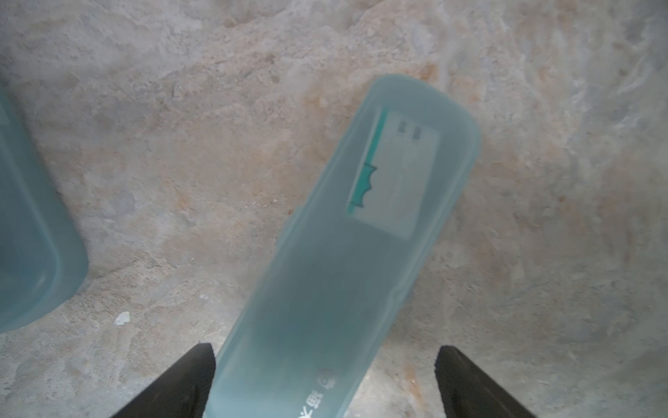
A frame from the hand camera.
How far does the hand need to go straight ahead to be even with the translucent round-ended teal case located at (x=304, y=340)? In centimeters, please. 2.5 centimeters.
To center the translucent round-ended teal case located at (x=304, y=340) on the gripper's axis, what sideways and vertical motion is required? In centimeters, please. Left 1.2 centimeters, down 2.6 centimeters.
